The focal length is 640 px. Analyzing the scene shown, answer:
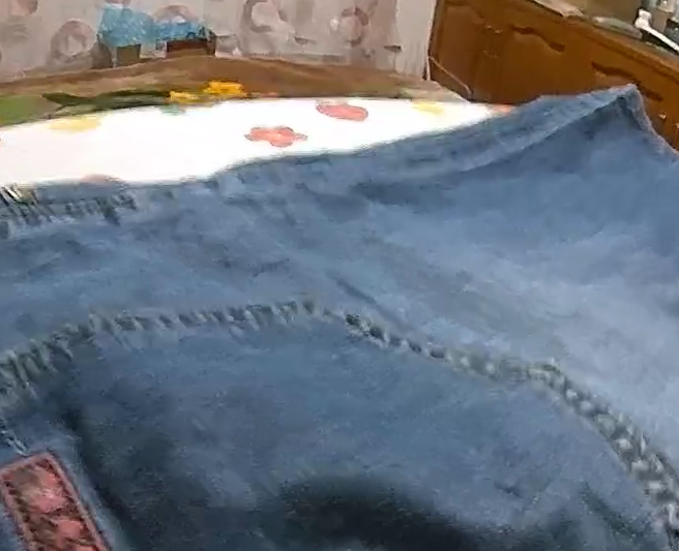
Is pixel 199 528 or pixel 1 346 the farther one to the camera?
pixel 1 346

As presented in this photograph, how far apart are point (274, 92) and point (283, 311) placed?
1.155m

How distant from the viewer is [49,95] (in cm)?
110.5

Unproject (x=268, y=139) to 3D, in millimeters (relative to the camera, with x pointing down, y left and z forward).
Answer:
(-76, 37, 348)

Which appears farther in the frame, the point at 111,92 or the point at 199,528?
the point at 111,92

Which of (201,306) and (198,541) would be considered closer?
(198,541)

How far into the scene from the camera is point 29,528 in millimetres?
105

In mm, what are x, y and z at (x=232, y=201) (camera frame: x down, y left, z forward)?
(-25, 34, 206)

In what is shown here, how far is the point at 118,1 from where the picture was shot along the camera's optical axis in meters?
1.714

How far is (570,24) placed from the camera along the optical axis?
5.377ft

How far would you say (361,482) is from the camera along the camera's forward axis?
120 millimetres

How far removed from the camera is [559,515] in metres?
0.122

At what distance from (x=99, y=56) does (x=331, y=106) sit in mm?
1592

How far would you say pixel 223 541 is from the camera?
0.358 ft

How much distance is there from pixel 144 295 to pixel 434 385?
7.4cm

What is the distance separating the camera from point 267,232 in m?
0.200

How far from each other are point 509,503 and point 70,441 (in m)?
0.091
